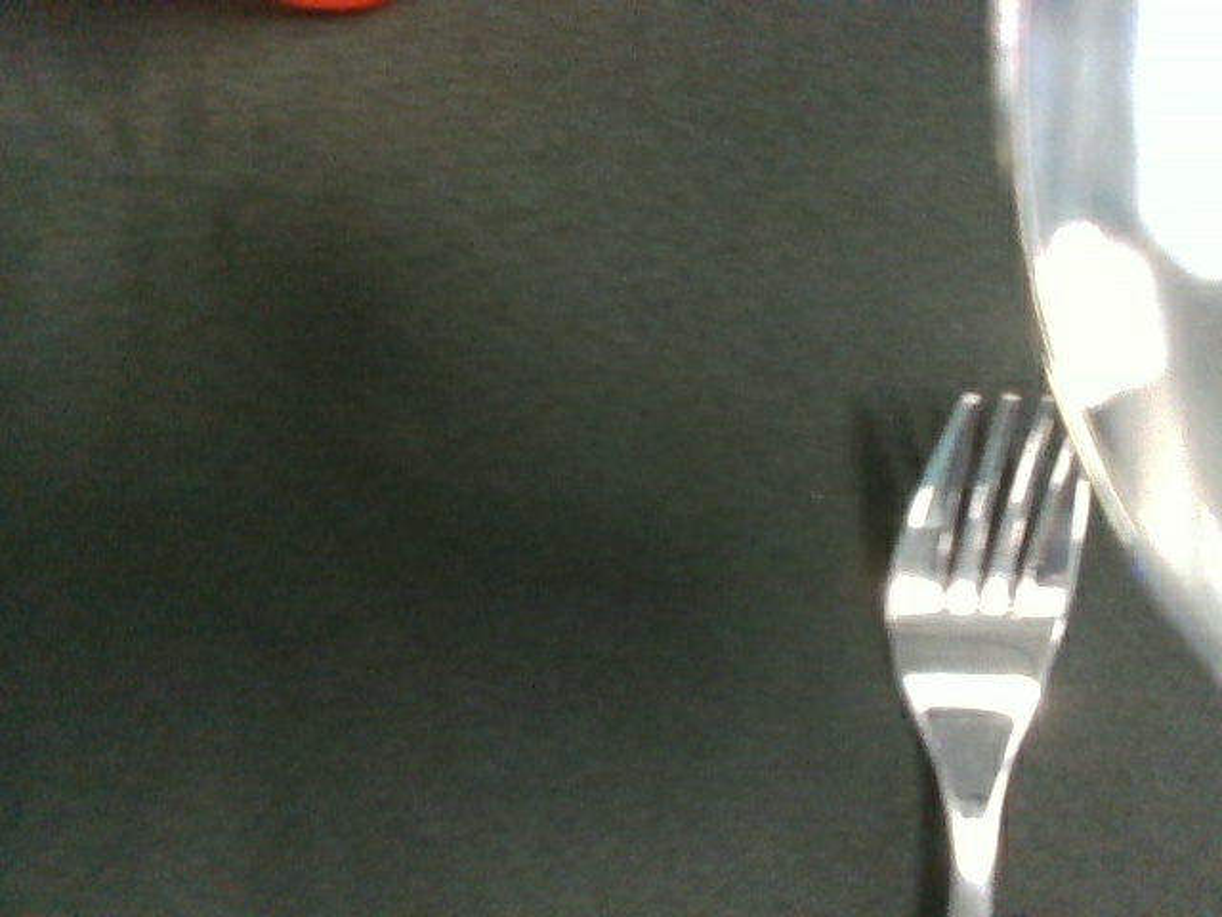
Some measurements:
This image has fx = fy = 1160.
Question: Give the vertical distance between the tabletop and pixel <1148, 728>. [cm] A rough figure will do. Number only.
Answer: 0

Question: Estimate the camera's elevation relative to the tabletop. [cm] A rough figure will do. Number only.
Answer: 19

